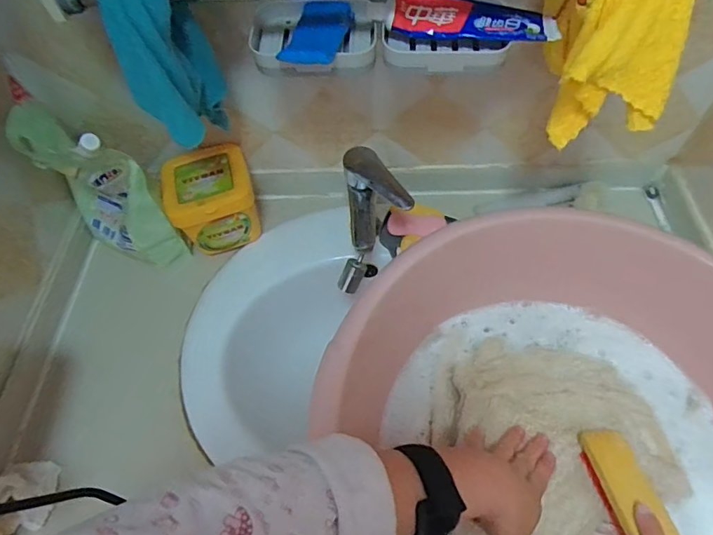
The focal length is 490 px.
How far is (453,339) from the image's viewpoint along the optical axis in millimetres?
589

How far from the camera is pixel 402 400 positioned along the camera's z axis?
558 mm

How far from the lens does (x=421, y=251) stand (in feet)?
1.649

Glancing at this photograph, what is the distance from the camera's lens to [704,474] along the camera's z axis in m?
0.502

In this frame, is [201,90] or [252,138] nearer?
[201,90]

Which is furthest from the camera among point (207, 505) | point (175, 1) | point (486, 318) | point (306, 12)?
point (486, 318)

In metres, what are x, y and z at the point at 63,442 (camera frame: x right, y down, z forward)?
(-0.392, 0.233, 0.667)

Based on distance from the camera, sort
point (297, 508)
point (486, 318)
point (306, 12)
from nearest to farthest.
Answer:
1. point (297, 508)
2. point (306, 12)
3. point (486, 318)

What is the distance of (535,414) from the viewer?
51.8 centimetres

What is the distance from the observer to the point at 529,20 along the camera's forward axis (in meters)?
0.468

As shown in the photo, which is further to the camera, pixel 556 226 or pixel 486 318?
pixel 486 318

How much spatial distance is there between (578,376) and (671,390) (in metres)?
0.102

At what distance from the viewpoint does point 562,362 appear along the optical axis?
0.569m

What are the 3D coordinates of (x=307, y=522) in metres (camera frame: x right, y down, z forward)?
(-0.027, 0.138, 0.270)

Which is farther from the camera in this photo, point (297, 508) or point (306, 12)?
point (306, 12)

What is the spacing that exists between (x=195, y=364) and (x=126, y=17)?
16.33 inches

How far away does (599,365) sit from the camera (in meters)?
0.567

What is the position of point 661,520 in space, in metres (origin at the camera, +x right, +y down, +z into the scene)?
(0.249, 0.206, 0.400)

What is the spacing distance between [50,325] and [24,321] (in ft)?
0.129

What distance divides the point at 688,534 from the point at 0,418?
0.761m

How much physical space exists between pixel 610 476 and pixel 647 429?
0.392 ft

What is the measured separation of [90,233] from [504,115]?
636mm

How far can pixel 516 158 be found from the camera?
732 mm
